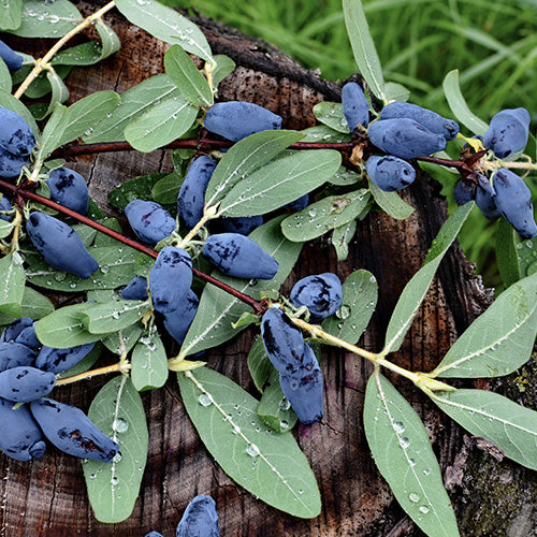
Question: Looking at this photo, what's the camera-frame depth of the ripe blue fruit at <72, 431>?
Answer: 21.8 cm

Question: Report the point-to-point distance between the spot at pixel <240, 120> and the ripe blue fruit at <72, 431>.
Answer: 8.1 cm

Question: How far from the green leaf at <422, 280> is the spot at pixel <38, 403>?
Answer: 9.1 cm

